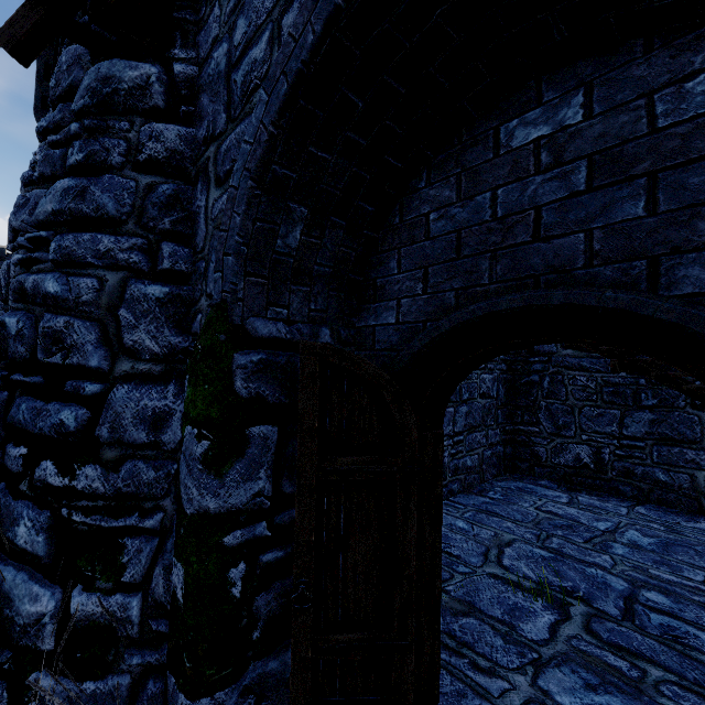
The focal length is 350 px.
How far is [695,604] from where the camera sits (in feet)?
12.7

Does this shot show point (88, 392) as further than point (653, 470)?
No

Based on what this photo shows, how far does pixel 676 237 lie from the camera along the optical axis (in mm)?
1499

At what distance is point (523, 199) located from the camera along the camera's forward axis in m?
1.97

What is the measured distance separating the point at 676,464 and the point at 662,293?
730cm

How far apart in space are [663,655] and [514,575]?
1.42 metres

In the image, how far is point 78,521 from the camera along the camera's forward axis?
2518mm

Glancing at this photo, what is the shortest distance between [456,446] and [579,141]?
6.11m

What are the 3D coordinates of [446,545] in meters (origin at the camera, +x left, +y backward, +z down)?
(-1.34, -5.02, 2.75)

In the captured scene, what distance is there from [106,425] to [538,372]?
8522 mm

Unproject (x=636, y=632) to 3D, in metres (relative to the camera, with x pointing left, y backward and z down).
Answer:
(-2.76, -3.43, 2.73)

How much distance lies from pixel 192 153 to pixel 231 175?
118cm

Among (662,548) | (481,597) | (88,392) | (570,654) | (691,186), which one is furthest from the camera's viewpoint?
(662,548)

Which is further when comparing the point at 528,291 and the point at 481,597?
the point at 481,597

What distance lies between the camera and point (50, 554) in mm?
2523

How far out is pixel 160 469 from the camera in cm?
259

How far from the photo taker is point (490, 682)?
2.84 m

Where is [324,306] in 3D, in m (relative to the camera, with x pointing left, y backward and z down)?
(0.21, -2.66, -0.35)

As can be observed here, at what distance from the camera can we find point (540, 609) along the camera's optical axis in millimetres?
3725

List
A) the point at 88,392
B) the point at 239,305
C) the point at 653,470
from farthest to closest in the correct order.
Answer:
the point at 653,470 → the point at 88,392 → the point at 239,305

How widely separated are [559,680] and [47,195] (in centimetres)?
591

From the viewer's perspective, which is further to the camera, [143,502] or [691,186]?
[143,502]

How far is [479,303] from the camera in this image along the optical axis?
6.64 ft
